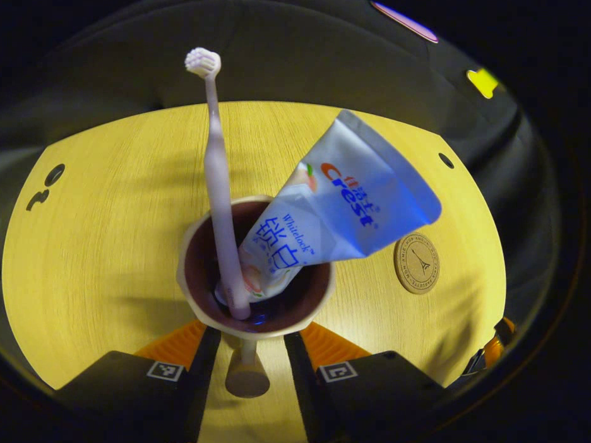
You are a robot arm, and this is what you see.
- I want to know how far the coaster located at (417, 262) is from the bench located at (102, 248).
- around 0.385 metres
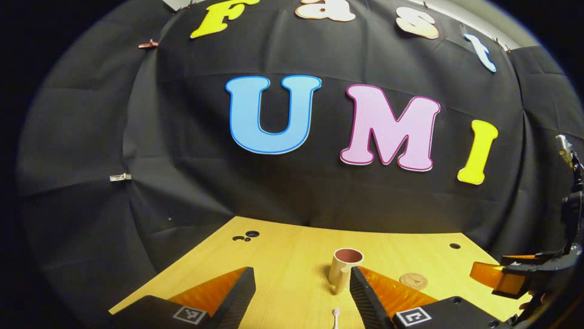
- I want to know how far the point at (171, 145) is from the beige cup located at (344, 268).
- around 0.774 metres
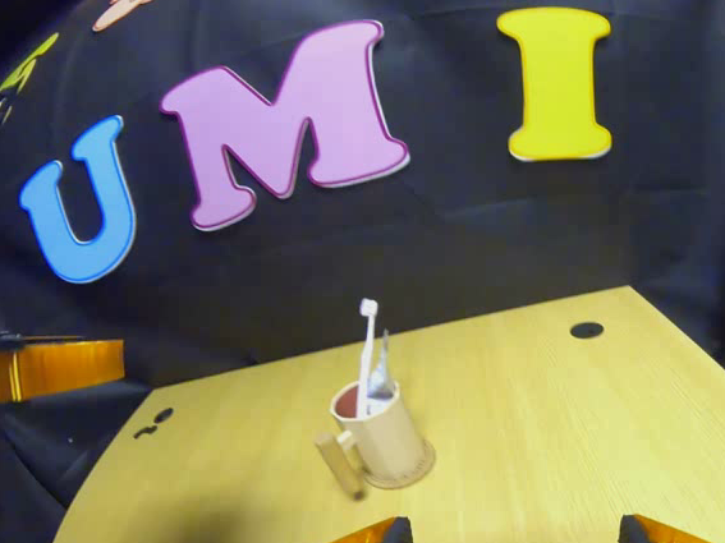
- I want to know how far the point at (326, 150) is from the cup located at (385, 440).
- around 0.461 metres
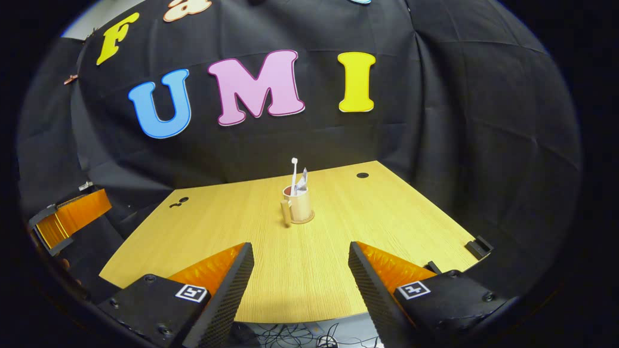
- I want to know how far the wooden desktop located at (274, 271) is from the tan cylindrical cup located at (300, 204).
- around 0.234 metres
